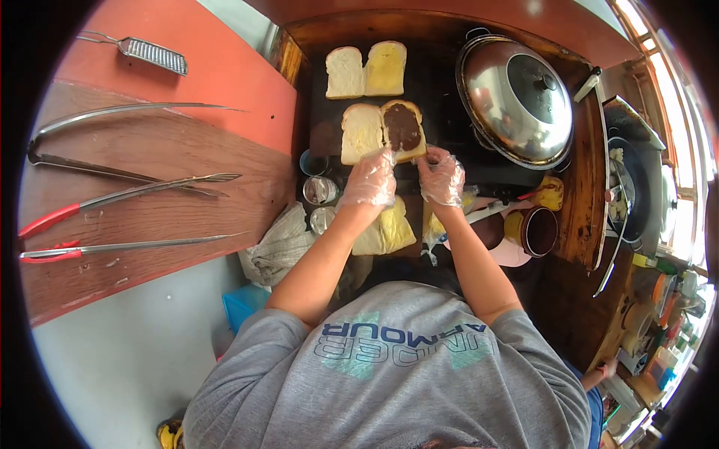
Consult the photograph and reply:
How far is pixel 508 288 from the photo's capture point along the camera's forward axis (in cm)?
35.4

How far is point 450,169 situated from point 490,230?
0.29 metres

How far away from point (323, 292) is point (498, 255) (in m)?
0.52

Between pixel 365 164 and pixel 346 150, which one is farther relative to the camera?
pixel 346 150

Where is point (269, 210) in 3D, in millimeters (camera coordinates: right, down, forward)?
(-229, -47, 480)

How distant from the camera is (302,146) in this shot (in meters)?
0.58

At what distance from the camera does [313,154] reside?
0.51 metres

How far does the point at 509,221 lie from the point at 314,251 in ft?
1.72

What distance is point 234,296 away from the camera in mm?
494

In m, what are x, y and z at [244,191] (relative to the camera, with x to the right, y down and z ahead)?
(-0.238, -0.075, 0.379)

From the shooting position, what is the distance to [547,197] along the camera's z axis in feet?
1.82

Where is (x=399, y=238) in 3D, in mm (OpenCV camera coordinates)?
(78, 17, 642)

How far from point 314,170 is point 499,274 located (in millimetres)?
561

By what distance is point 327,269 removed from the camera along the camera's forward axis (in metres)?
0.36

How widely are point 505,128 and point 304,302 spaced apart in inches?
19.92

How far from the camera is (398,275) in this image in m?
0.58

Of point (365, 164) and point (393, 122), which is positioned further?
point (393, 122)

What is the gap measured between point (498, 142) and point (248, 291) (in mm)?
673

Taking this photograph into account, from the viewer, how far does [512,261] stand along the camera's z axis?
2.034ft

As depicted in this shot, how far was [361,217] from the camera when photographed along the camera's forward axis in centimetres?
35.5
